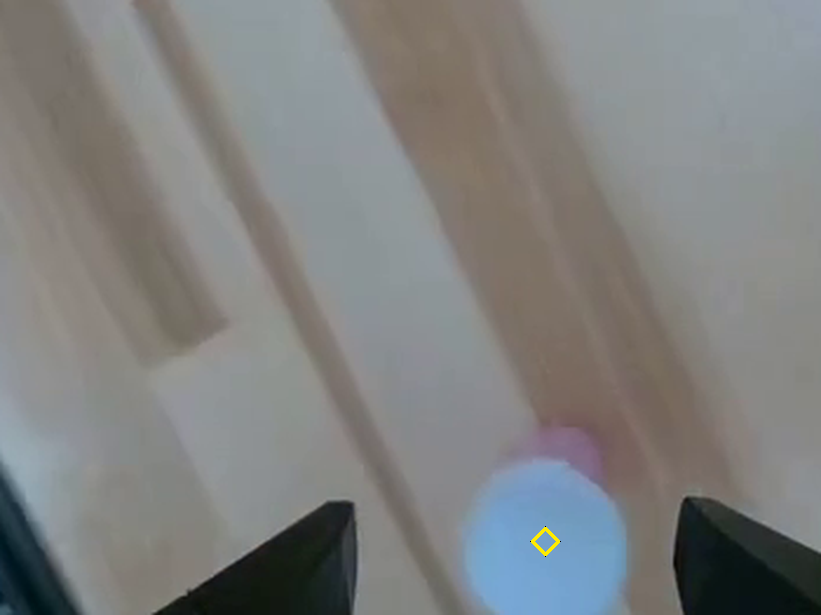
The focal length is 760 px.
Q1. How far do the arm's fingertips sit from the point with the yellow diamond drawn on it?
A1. The gap is 18 mm.

